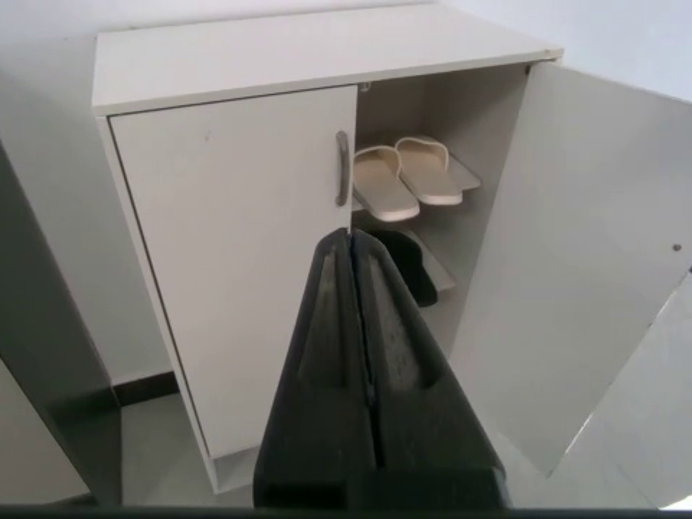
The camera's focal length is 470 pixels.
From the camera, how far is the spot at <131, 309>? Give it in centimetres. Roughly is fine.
I'd estimate 94 cm.
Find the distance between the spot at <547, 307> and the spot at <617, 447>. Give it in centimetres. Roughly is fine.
It's about 63 cm.
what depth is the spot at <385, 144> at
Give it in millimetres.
The spot at <385, 144> sits about 863 mm away.
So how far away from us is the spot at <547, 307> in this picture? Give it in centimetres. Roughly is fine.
Its depth is about 76 cm.
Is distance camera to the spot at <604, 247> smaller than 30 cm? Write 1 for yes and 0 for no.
0
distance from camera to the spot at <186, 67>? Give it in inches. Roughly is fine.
Depth: 20 in.
